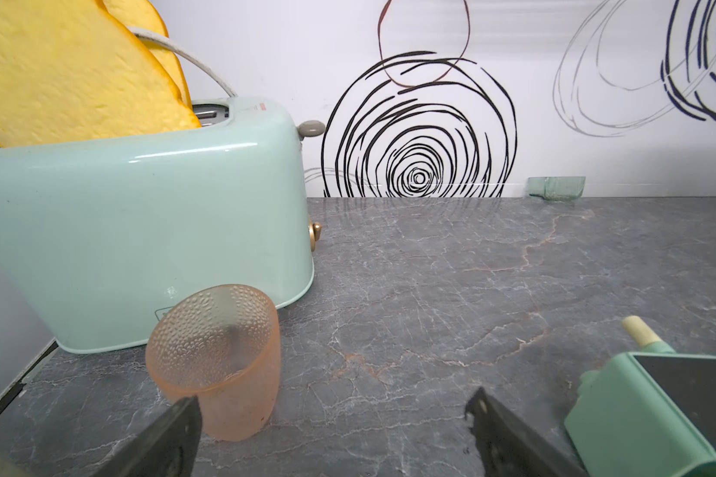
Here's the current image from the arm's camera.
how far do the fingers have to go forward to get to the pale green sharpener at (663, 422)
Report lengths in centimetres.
about 2.2cm
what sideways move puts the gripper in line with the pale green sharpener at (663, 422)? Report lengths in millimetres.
right: 152mm
